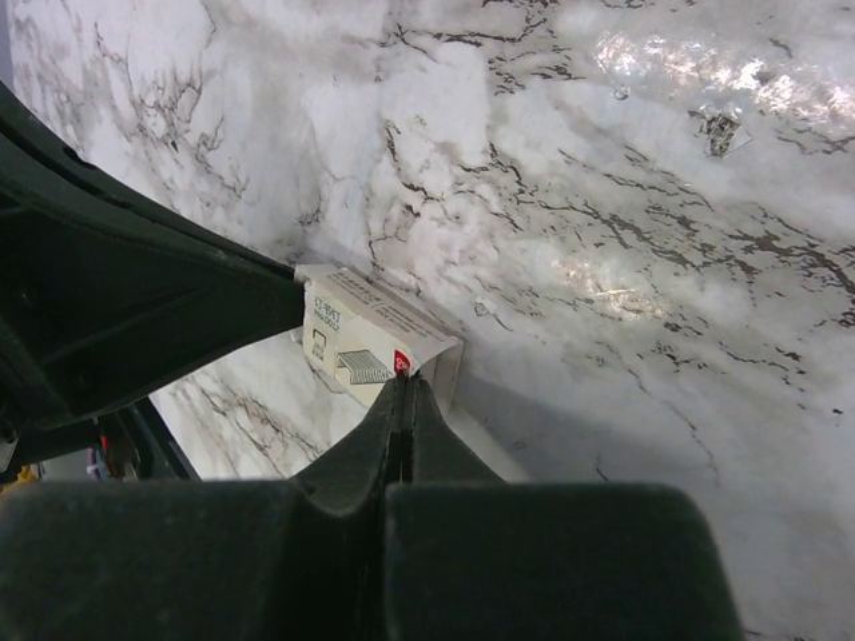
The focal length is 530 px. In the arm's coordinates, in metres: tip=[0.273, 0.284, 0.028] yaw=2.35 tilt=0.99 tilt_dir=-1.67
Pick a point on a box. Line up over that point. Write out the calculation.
Box: pixel (364, 334)
Going straight down, the gripper lands at: (443, 382)
Gap right in the picture: about -0.014 m
Gap up in the picture: about 0.015 m
Picture right, in the arm's axes = (cos(yaw), sin(yaw)) = (cos(2.35), sin(2.35)) = (-0.703, 0.711)
Picture up, in the arm's axes = (-sin(yaw), cos(yaw)) = (-0.711, -0.703)
Move = gap right * picture right + gap up * picture up = -0.014 * (-0.703, 0.711) + 0.015 * (-0.711, -0.703) = (-0.001, -0.020) m
New position = tip + move = (0.273, 0.284) + (-0.001, -0.020) = (0.272, 0.264) m
Distance to move = sqrt((-0.001)^2 + (-0.020)^2) = 0.02002 m
Lined up to begin with (within 0.02 m)? 0.02002 >= 0.02, so no
